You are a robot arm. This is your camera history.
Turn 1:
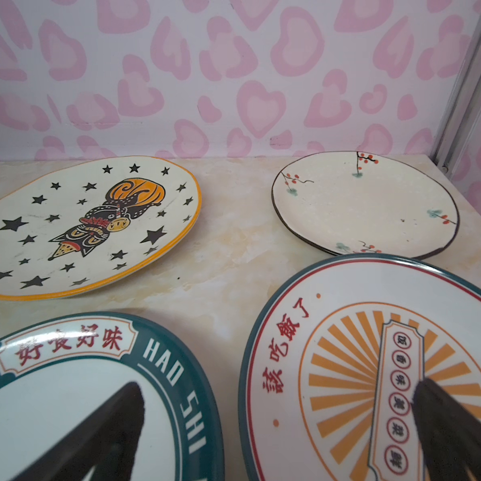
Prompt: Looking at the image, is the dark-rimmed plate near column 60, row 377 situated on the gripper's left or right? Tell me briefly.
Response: Left.

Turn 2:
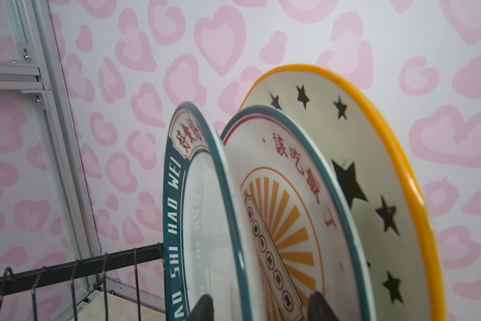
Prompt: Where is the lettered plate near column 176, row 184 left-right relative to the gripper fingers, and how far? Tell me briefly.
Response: 6.2 cm left, approximately.

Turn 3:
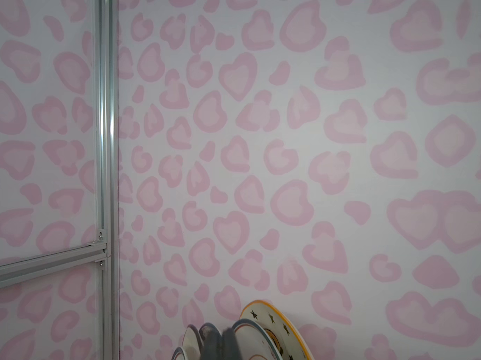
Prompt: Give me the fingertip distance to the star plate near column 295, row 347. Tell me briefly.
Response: Looks like 15.0 cm.

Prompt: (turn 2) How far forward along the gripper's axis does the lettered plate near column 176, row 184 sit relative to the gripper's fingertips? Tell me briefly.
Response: 9.3 cm.

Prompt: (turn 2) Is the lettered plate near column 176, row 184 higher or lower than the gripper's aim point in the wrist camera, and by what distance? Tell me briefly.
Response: Should be 0.5 cm up.

